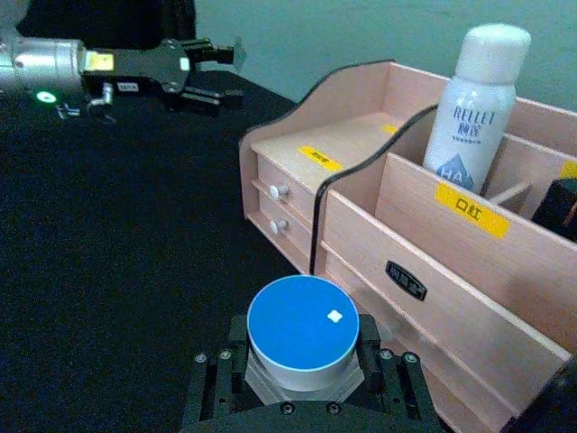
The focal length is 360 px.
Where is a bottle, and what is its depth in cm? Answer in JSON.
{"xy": [478, 101], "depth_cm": 21.4}
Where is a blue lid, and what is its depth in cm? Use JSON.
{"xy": [303, 319], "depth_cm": 15.0}
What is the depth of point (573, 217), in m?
0.198
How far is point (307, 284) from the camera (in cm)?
16.0
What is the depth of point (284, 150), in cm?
31.9
